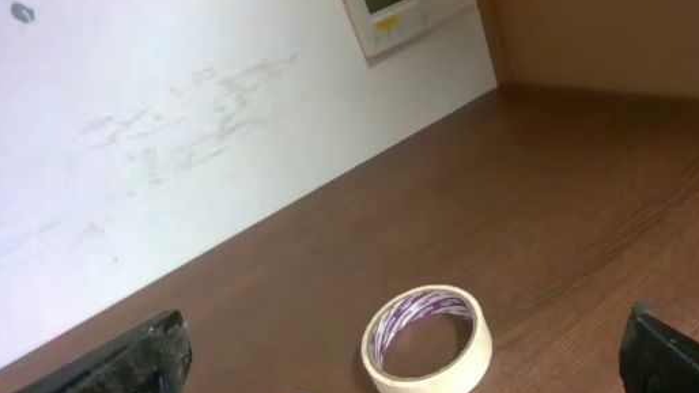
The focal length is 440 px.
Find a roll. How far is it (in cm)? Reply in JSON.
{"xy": [429, 392], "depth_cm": 27.3}
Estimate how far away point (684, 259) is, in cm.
31.6
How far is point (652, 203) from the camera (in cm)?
38.0
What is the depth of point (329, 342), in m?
0.366
